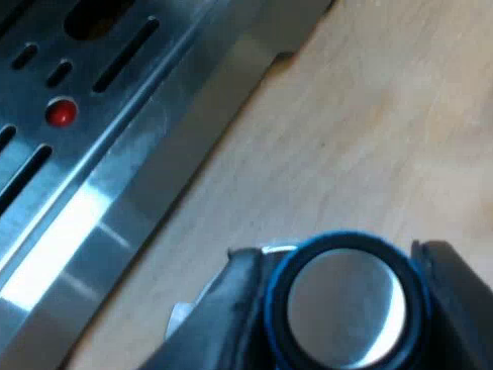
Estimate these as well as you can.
<question>Between the small red float at (61, 113) and the blue tamper at (347, 298), how far is it? Answer in a sentence.</question>
<answer>The blue tamper and the small red float sit about 158 mm from each other.</answer>
<question>What's the small red float's width? Answer in a sentence.</question>
<answer>The real-world width of the small red float is close to 10 mm.</answer>
<question>what depth is the small red float at
Answer in a sentence.</question>
<answer>From the viewpoint of this photo, the small red float is 212 mm away.</answer>
